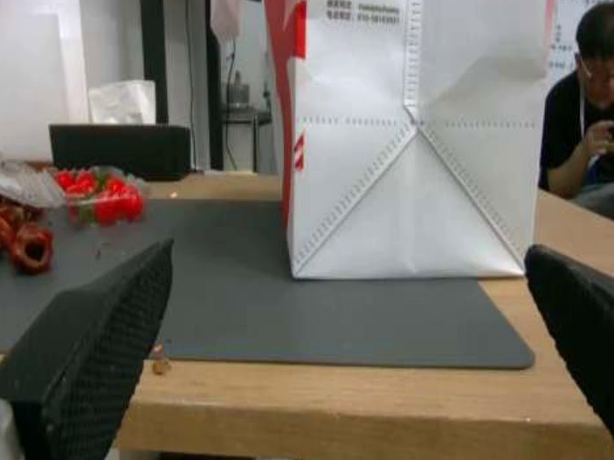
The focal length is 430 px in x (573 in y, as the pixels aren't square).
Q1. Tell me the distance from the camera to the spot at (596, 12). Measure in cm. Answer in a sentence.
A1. The camera is 153.5 cm from the spot at (596, 12).

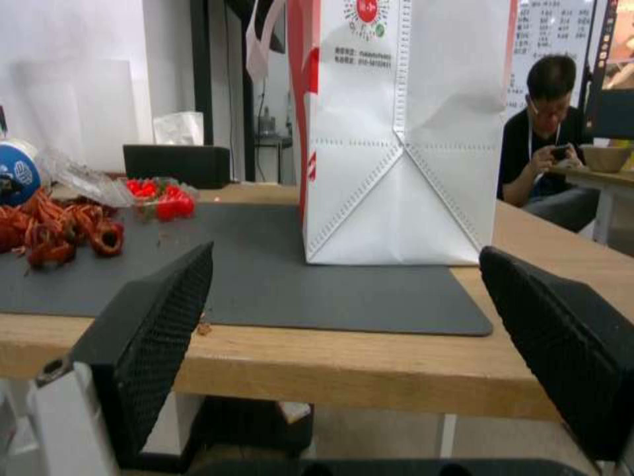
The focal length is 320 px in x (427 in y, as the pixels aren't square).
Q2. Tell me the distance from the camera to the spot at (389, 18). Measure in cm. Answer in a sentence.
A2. The camera is 30.5 cm from the spot at (389, 18).

